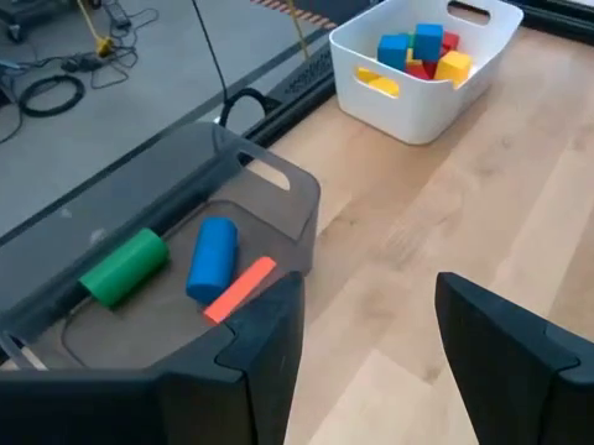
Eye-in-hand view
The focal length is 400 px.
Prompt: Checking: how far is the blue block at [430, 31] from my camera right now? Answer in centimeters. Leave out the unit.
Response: 44

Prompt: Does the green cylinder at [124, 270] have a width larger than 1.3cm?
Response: yes

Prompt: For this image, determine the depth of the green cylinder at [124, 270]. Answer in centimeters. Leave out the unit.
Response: 30

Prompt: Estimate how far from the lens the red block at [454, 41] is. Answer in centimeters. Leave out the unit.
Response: 49

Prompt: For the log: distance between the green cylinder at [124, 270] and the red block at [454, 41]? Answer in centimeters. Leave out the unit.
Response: 45

